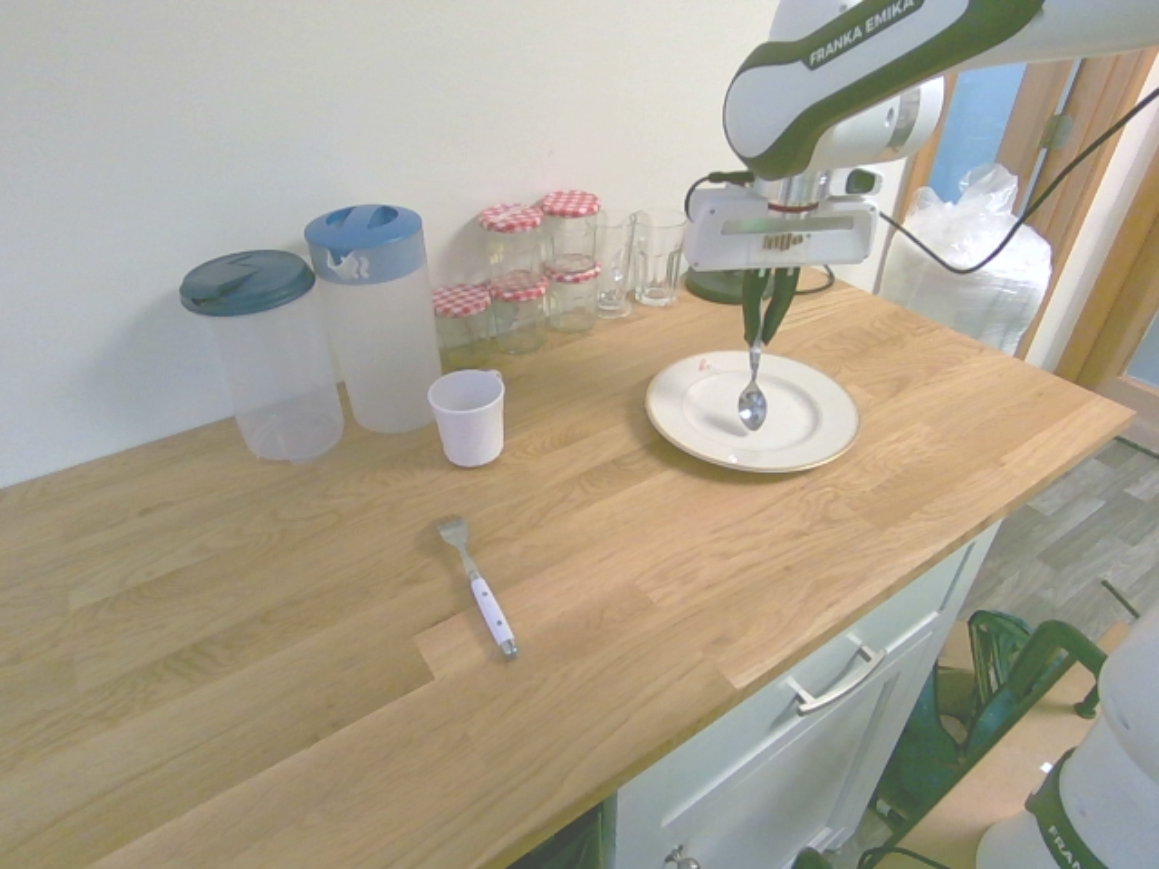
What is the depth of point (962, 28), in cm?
40.3
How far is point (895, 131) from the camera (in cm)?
55.6
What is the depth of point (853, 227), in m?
0.728
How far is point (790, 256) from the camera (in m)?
0.738
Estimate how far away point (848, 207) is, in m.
0.703
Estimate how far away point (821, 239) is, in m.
0.731
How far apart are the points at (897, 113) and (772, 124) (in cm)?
10.5
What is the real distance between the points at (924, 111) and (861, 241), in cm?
19.1
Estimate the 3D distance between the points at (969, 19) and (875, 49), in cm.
6.1
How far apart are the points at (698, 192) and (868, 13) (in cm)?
26.2
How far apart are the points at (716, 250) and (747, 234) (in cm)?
3.4
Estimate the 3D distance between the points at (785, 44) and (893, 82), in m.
0.103
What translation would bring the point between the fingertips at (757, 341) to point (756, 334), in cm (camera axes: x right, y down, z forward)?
-0.7, -0.6, -1.9
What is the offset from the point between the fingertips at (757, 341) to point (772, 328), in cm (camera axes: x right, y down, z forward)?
1.1, -1.1, -2.1
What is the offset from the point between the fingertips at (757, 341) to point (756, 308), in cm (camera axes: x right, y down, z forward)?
-1.2, -3.0, -3.9
